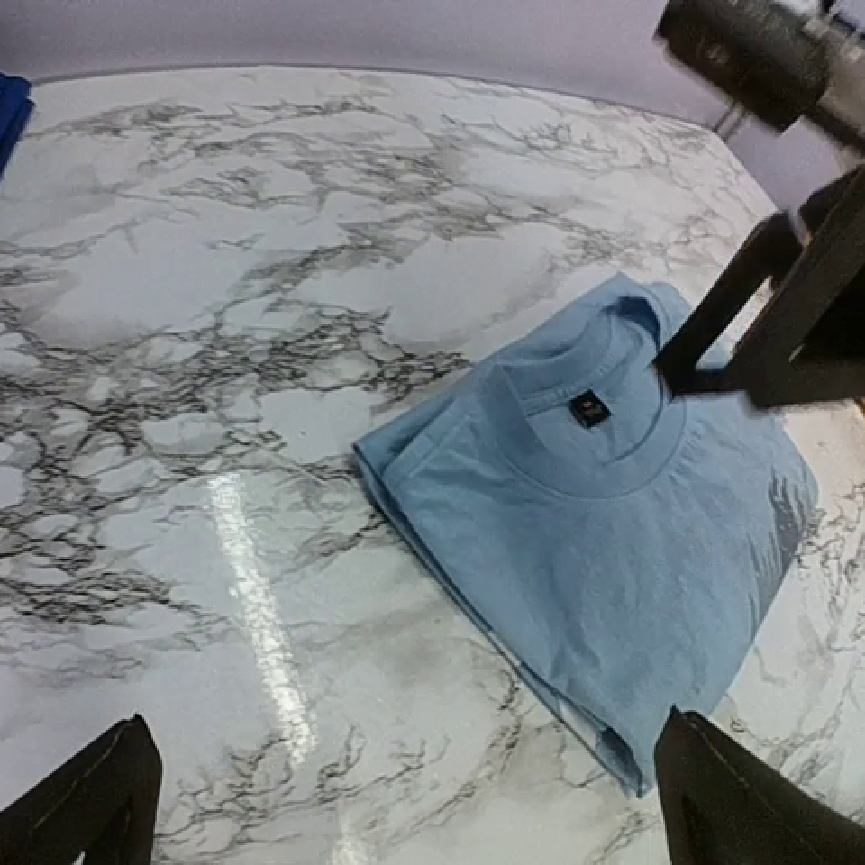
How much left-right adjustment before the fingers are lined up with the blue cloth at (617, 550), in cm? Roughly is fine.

Right 11 cm

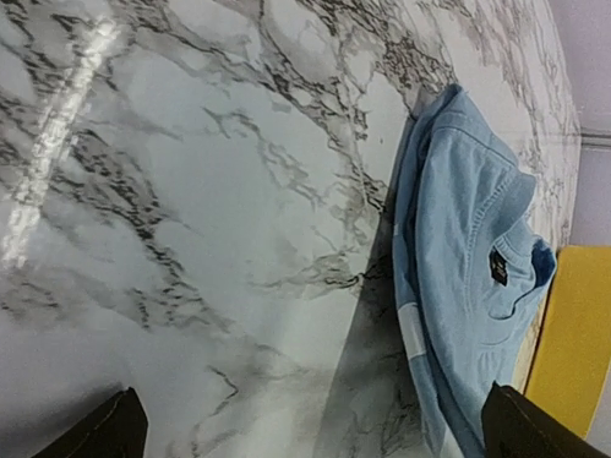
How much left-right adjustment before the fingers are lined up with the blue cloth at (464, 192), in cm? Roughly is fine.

Right 7 cm

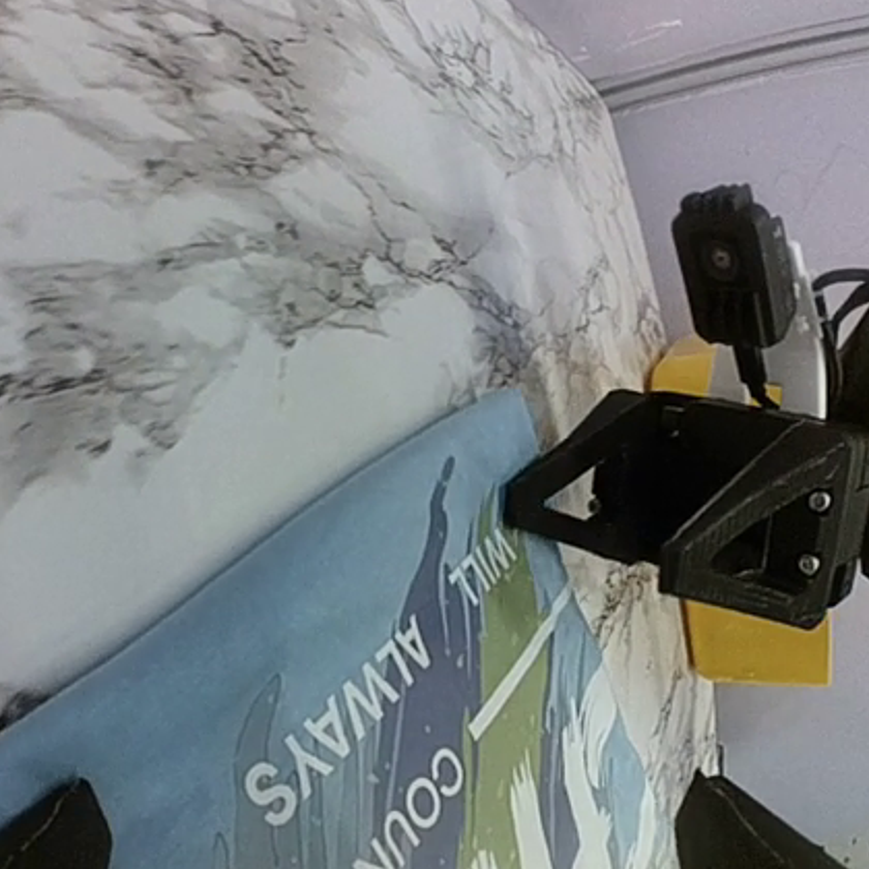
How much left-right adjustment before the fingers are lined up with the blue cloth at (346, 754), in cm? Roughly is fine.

Left 1 cm

